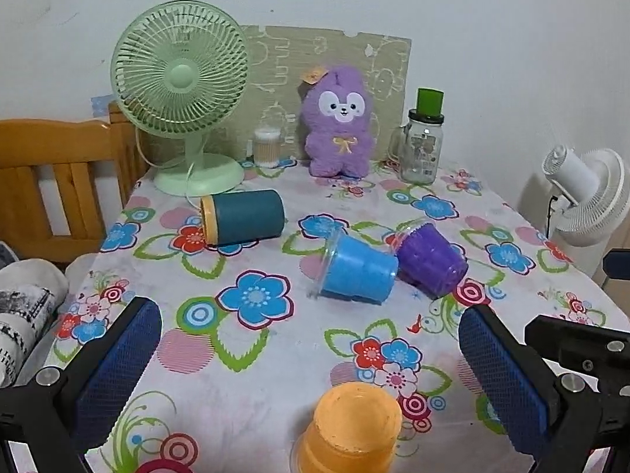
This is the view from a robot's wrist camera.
Which is narrower when measured in real life, the dark teal cup at [243, 216] or the purple plush toy?
the dark teal cup
When the purple plush toy is moved to the orange cup at [348, 442], is the motion up or down in the image?
down
Relative to the dark teal cup at [243, 216], is the white fan at [591, 193] on the left or the right in the image?
right
For moving the dark teal cup at [243, 216] to the orange cup at [348, 442], state the direction in the image: up or down.
down
From the purple plush toy at [340, 126], in which camera directions and by how much does the purple cup at [433, 260] lie? Left/right, up/down, forward/back please. [centimetres]
right: 8.1cm, down: 20.7cm and back: 28.8cm
Toward the purple cup at [433, 260], how far does the small cotton-swab jar at [268, 146] need to go in each camera direction: left/right, up/down, forward/back? [centimetres]
right: 22.3cm, down: 17.5cm and back: 33.8cm
Does the blue cup at [357, 272] measure less than 4cm in width?
no
which direction does the green fan at [182, 93] need to be dragged to reach the orange cup at [348, 442], right or left?
right
